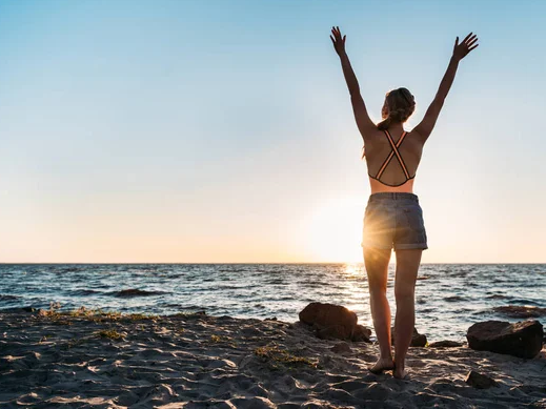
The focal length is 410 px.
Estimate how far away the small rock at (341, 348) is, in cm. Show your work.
Endpoints: (330, 348), (350, 347)
True span ≈ 30.8 cm
Span in pixels = √((350 − 330)² + (348 − 347)²) = 20 px
Depth = focal length × true span ÷ span in pixels = 410 × 30.8 ÷ 20 = 631.4 cm
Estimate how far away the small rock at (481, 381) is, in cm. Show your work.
Endpoints: (467, 375), (497, 385)
True span ≈ 33.5 cm
Span in pixels = √((497 − 467)² + (385 − 375)²) = 32 px
Depth = focal length × true span ÷ span in pixels = 410 × 33.5 ÷ 32 = 429.2 cm
